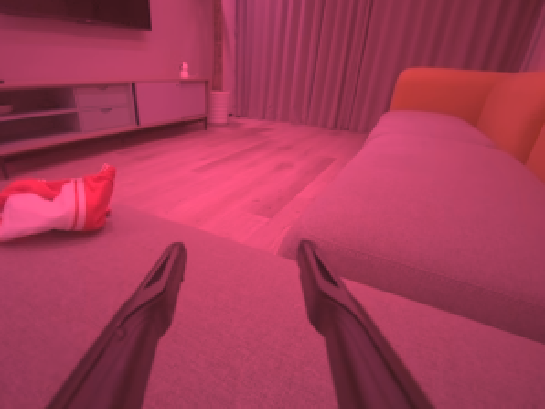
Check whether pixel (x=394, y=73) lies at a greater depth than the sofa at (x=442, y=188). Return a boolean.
True
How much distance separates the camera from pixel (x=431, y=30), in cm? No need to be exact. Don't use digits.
Two hundred ninety-six centimetres
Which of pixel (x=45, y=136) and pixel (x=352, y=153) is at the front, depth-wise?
Pixel (x=45, y=136)
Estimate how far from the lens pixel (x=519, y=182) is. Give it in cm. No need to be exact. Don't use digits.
Seventy-eight centimetres
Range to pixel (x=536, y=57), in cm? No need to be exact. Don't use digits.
Two hundred forty-nine centimetres
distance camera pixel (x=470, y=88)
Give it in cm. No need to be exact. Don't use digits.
Two hundred twenty-three centimetres
